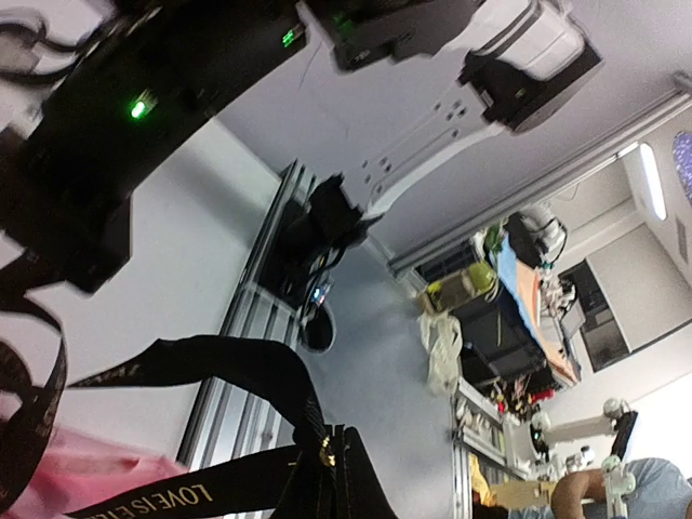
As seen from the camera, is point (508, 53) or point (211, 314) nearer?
point (508, 53)

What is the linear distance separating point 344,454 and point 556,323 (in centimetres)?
242.8

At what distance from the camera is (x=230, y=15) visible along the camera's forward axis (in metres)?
0.104

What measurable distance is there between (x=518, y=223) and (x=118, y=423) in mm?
1517

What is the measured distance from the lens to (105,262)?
11.3 centimetres

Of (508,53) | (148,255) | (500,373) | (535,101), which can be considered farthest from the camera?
(500,373)

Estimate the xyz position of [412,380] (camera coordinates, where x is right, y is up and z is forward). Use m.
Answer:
(0.138, -0.232, 0.636)

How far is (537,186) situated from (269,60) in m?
0.639

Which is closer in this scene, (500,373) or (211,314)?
(211,314)

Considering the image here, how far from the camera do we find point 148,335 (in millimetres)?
326

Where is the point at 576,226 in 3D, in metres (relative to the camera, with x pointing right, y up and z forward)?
(3.270, 0.356, 4.283)

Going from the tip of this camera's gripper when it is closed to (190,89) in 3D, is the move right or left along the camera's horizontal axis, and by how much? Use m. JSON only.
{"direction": "left", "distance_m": 0.052}

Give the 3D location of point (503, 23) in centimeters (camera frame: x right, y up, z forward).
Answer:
(9.8, 13.5, 17.2)

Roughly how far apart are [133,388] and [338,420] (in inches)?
10.49

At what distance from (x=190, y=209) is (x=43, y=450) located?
0.344 meters

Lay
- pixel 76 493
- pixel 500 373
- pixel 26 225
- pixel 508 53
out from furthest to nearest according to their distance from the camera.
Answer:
pixel 500 373
pixel 508 53
pixel 76 493
pixel 26 225

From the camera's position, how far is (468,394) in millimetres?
729

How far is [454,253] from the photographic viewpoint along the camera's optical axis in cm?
96.8

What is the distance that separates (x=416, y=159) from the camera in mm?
383

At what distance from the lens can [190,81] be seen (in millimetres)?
113

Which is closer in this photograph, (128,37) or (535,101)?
(128,37)

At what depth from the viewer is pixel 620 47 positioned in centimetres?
43.5

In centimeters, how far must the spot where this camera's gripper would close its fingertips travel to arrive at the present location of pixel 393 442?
48.1

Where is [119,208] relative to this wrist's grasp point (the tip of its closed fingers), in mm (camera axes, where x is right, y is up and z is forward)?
(-90, 70, 40)

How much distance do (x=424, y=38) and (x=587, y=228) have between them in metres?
5.336

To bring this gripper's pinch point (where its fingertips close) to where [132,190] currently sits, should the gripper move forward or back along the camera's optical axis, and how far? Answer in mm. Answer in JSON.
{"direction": "forward", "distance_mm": 37}

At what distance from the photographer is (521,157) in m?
0.601
